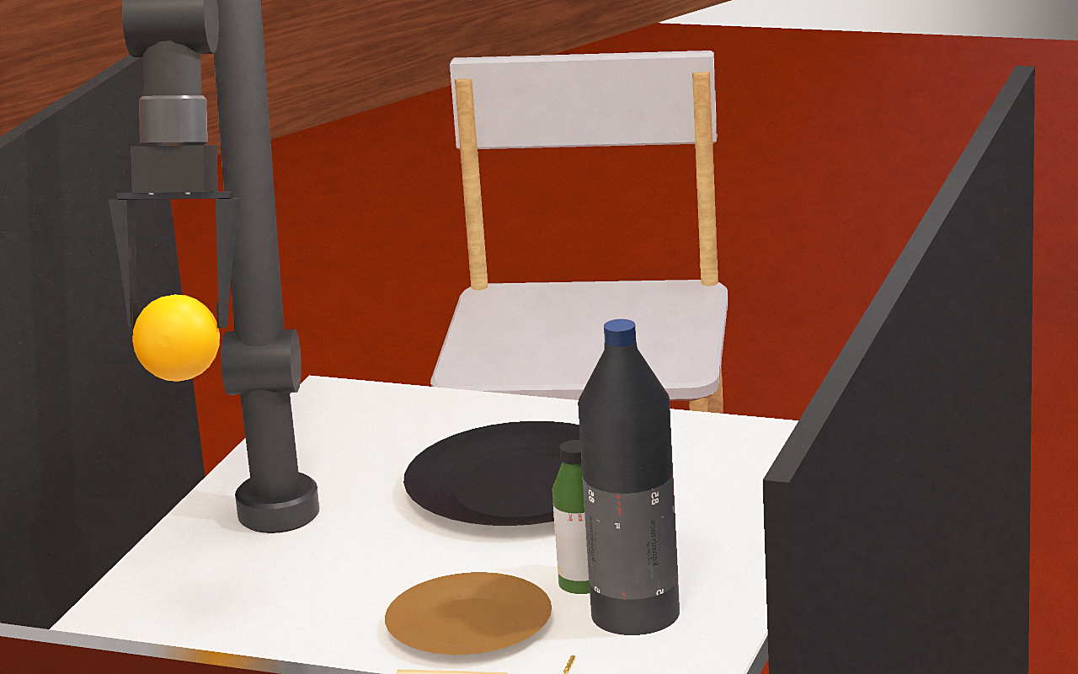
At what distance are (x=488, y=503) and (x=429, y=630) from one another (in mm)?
276

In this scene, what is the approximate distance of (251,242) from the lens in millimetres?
2768

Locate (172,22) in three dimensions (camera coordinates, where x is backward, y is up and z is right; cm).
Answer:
(-235.6, 27.8, -32.4)

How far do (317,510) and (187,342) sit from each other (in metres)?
0.542

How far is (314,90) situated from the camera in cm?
665.1

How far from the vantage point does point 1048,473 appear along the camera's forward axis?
4.662m

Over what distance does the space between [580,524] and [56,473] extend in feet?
2.253

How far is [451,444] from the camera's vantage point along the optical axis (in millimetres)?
2986

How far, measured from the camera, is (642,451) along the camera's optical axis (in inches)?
99.52

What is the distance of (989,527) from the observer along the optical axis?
2.748 m

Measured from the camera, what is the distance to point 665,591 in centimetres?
259.9

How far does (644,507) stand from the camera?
2.551m

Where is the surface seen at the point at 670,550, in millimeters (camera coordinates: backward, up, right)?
(-2590, -207, 128)

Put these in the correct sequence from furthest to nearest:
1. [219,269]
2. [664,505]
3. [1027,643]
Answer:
1. [1027,643]
2. [664,505]
3. [219,269]

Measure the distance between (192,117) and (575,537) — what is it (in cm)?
59.9

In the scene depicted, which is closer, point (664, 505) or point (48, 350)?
point (664, 505)

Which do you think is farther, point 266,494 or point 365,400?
point 365,400

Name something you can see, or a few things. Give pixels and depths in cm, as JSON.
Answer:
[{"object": "bottle", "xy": [628, 490], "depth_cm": 254.2}]
